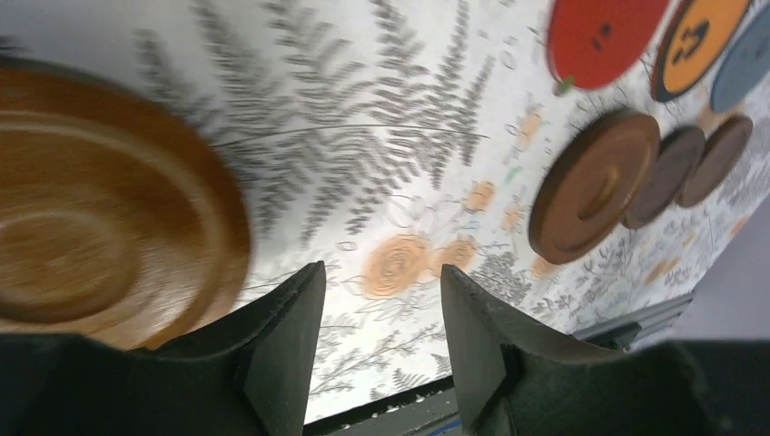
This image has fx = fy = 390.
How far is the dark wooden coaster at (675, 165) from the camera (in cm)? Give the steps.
Physical size ≈ 8.8 cm
Opposite edges: (643, 225), (694, 126)
Size in pixels = sqrt((694 - 643)^2 + (225 - 126)^2) = 111 px
Depth = focal length * physical size / size in pixels = 390 * 8.8 / 111 = 30.9 cm
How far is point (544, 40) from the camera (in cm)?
17.0
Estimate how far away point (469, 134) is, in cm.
17.7
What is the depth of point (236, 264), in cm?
14.2
